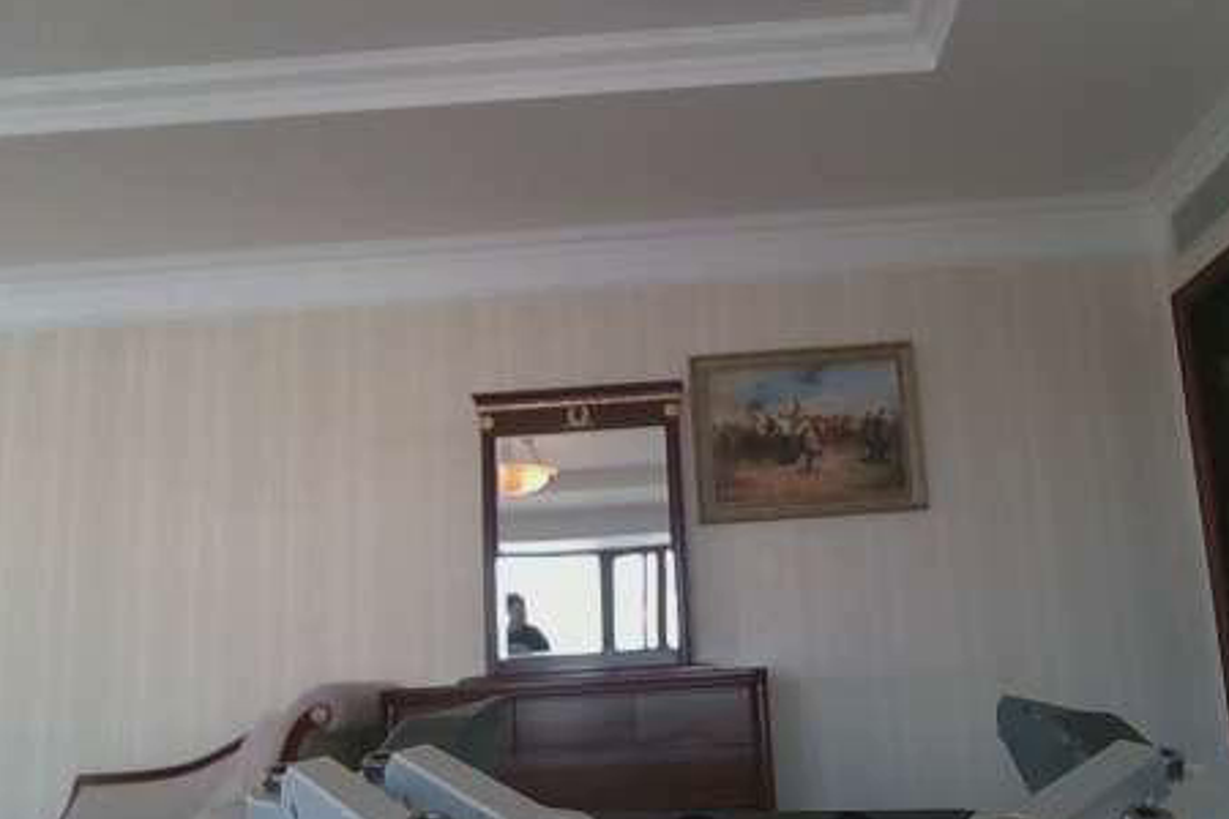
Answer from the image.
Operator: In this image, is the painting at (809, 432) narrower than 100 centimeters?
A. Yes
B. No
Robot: A
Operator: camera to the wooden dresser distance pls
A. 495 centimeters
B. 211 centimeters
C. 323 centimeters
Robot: C
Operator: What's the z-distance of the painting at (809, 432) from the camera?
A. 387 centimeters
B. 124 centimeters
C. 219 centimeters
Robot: A
